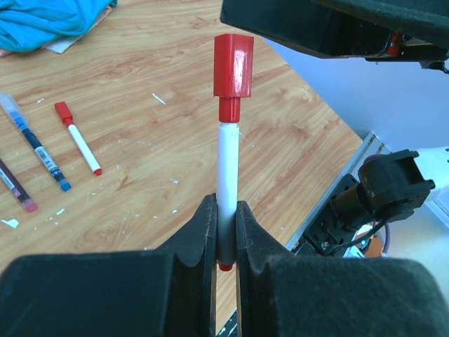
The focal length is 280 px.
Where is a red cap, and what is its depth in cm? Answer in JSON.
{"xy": [61, 108], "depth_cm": 33.4}
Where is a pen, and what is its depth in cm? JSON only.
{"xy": [8, 103], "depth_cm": 31.2}
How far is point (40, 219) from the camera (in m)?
0.277
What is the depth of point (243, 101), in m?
0.520
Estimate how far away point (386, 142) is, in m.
0.677
